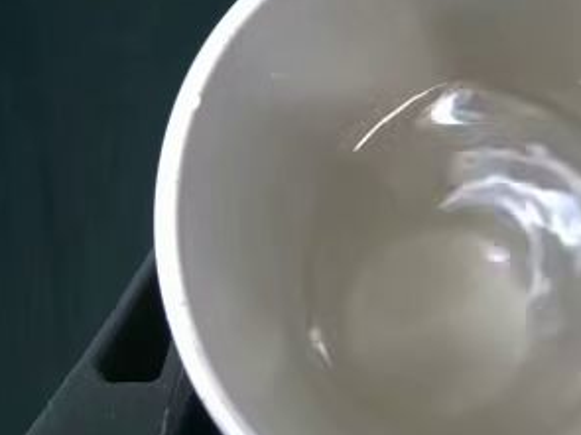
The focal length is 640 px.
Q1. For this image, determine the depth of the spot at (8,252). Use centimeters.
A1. I'd say 32.6 cm.

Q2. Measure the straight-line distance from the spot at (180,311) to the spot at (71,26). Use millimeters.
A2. About 291 mm apart.

